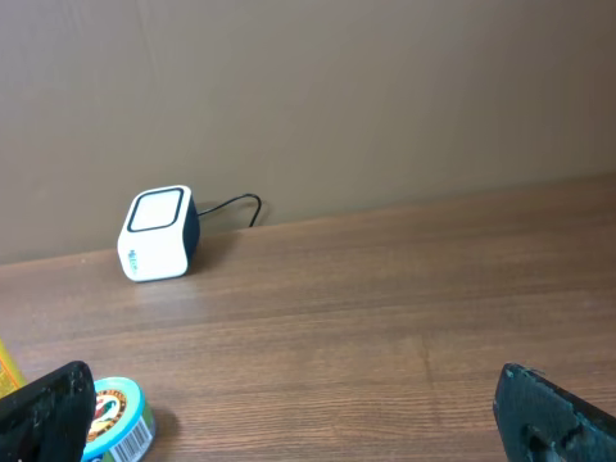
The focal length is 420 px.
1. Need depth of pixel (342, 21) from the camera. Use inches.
It's about 20.8 inches away.
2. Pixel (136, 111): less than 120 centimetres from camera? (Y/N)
Y.
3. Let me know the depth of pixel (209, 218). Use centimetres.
Roughly 65.7 centimetres.
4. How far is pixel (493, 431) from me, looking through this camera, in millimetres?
276 millimetres.
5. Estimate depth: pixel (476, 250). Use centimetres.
47.8 centimetres, roughly.
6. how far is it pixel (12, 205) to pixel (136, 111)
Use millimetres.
I get 281 millimetres.
